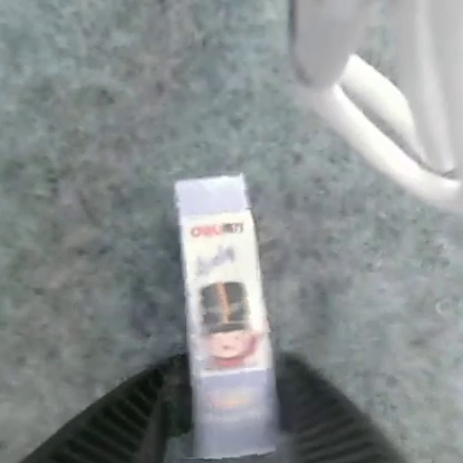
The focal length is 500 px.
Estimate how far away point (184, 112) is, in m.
0.14
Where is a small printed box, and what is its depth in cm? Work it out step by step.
Position in the image: (228, 327)
Opposite edges: (217, 178), (238, 456)
Size in pixels = √((238 − 217)² + (456 − 178)²) = 279 px
Physical size ≈ 6.6 cm
Distance = focal length × physical size ÷ size in pixels = 500 × 6.6 ÷ 279 = 11.8 cm
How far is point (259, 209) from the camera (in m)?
0.14
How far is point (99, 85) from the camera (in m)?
0.14
